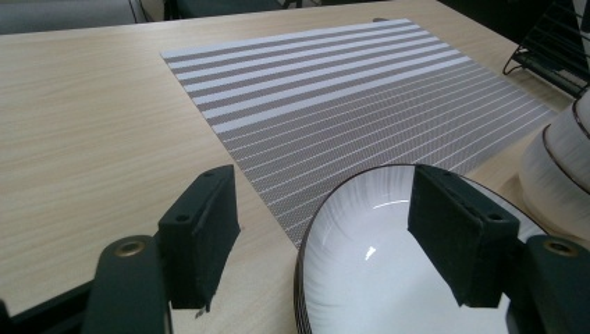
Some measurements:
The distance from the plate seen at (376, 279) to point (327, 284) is 3.9 cm.
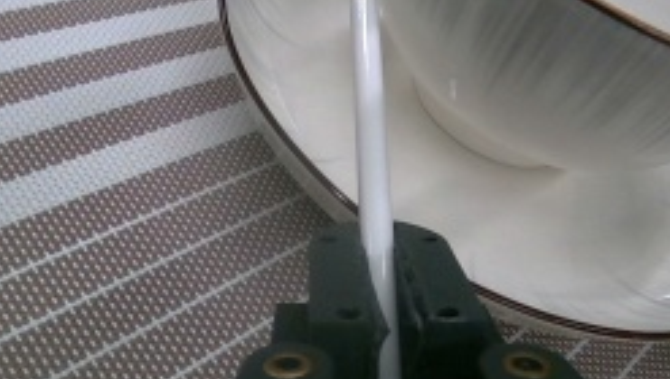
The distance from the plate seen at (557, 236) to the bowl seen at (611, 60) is 6.6 cm.
